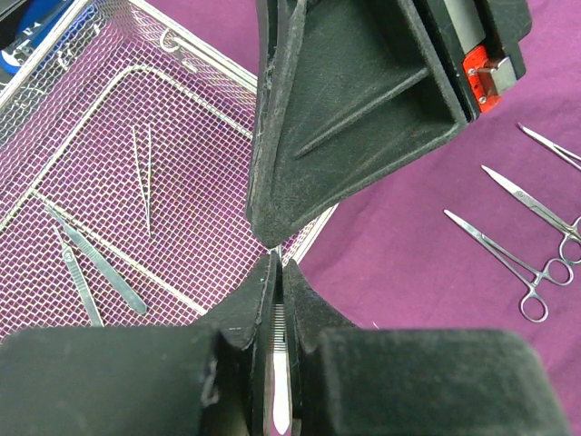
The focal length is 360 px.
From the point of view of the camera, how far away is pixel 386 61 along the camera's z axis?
0.112 m

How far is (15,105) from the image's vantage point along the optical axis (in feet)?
1.055

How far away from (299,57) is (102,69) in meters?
0.291

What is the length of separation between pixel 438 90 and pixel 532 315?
32.7 cm

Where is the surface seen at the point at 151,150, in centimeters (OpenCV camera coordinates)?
(-11.8, -6.3, 31.8)

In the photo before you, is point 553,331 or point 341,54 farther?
point 553,331

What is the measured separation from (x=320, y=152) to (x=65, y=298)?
29.1 cm

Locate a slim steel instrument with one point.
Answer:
(280, 382)

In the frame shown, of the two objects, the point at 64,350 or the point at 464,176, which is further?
the point at 464,176

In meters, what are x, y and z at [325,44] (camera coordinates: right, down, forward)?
(0.013, -0.053, 0.106)

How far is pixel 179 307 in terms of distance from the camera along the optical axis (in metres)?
0.315

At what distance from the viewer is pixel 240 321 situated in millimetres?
81

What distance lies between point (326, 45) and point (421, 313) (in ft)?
0.945

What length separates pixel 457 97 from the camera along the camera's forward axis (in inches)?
4.23

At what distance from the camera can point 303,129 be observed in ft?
0.379

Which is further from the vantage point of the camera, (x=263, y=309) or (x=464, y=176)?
(x=464, y=176)

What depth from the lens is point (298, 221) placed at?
0.422ft

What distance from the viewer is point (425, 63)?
0.334 ft
